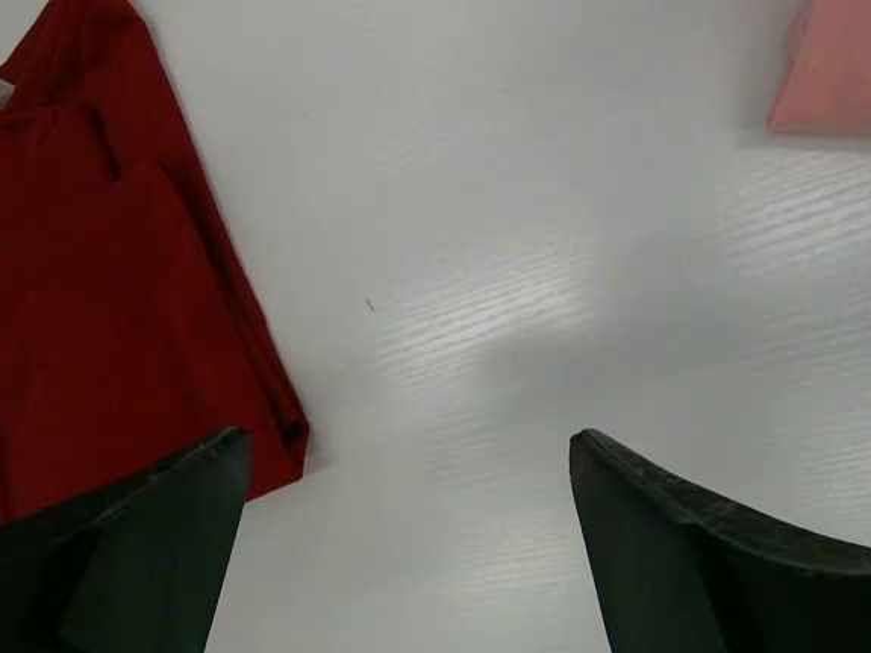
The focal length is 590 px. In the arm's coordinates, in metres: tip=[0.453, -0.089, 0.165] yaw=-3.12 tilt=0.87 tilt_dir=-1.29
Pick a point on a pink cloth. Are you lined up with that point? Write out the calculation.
Pink cloth: at (846, 79)
Where the gripper would land if lowered straight down: (503, 387)
Error right in the image ≈ 0.131 m
Error up in the image ≈ 0.117 m
Image right, in the arm's axes = (cos(yaw), sin(yaw)) = (cos(-3.12), sin(-3.12)) = (-1.000, -0.022)
Image up, in the arm's axes = (-sin(yaw), cos(yaw)) = (0.022, -1.000)
Move = error right * image right + error up * image up = 0.131 * (-1.000, -0.022) + 0.117 * (0.022, -1.000) = (-0.128, -0.120) m
Goal = tip + move = (0.453, -0.089) + (-0.128, -0.120) = (0.325, -0.209) m
Distance to move = sqrt((-0.128)^2 + (-0.120)^2) = 0.175 m
Lined up (within 0.02 m)? 0.175 >= 0.02, so no
